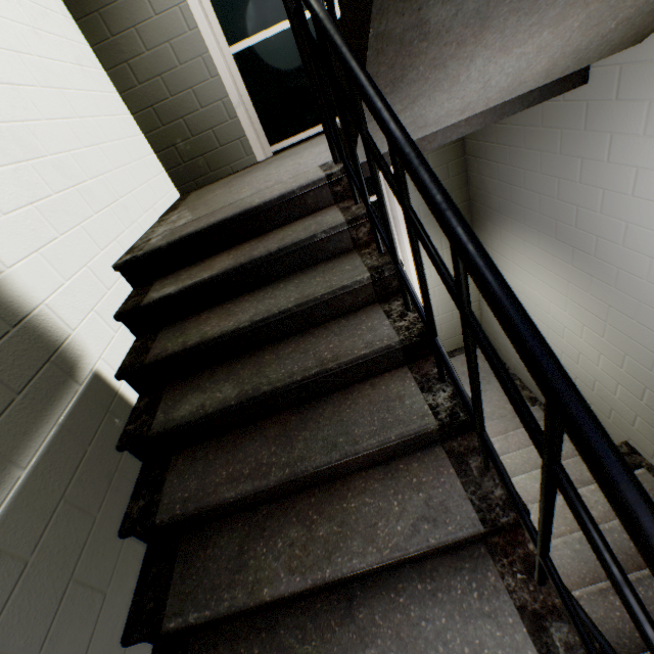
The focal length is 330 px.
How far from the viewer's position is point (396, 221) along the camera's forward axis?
13.0ft

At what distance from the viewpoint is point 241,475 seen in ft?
4.36

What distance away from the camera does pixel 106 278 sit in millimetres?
1834

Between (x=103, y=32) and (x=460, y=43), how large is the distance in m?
3.14

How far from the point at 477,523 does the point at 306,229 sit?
1.49m

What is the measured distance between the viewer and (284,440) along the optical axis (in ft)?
4.56

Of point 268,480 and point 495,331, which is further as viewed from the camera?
point 495,331

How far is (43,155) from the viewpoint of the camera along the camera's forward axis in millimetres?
1716

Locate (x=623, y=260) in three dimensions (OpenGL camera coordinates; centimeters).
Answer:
(196, 44, -216)

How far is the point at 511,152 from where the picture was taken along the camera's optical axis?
284cm

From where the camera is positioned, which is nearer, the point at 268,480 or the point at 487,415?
the point at 268,480

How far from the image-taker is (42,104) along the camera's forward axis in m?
1.86

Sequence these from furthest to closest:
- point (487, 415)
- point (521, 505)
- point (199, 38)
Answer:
point (487, 415) → point (199, 38) → point (521, 505)

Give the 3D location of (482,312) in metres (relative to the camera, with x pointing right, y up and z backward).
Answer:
(2.27, 0.22, -4.76)

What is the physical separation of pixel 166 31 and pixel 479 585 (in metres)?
4.12

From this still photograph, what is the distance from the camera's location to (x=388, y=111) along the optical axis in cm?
79

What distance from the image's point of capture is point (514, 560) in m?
1.11

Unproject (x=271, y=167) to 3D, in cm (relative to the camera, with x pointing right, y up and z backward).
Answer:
(-47, 134, -274)

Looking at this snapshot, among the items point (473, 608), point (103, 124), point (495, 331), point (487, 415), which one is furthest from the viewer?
point (495, 331)

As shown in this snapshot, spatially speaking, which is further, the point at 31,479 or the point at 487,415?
the point at 487,415

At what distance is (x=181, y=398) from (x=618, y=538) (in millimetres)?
2814

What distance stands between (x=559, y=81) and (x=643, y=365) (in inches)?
77.7

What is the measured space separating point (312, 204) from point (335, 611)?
1.88m
